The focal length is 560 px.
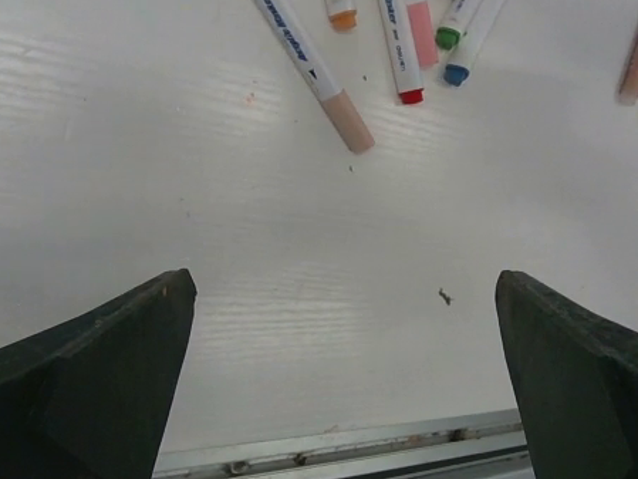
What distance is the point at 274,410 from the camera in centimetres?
27.0

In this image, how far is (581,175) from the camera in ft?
1.12

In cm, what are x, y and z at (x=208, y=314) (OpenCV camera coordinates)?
(-4.8, 3.3, 25.0)

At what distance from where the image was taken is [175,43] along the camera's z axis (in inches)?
9.04

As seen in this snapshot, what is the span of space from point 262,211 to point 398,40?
0.347ft

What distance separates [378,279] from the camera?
0.29 meters

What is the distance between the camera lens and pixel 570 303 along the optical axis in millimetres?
111

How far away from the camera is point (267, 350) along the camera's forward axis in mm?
264

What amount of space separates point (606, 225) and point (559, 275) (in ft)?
0.17

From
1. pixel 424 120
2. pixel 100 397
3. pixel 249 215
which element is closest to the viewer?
pixel 100 397

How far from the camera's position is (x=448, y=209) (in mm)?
299

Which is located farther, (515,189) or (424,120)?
(515,189)

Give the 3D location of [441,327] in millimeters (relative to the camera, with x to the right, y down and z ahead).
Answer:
(68, 49, 307)

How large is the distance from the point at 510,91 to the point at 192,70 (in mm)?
179

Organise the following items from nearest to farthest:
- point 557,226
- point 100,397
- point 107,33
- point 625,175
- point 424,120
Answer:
1. point 100,397
2. point 107,33
3. point 424,120
4. point 557,226
5. point 625,175

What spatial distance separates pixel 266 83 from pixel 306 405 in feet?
0.51

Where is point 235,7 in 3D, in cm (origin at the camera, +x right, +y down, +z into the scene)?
(-3.6, -9.9, 23.8)

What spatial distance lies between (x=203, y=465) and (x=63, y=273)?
10.9 cm

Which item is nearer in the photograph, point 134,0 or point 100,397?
point 100,397

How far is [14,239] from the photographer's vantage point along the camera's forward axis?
0.705ft

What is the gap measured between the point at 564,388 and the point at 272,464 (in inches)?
8.15

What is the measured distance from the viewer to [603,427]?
0.08 metres

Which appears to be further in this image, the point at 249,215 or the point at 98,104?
the point at 249,215
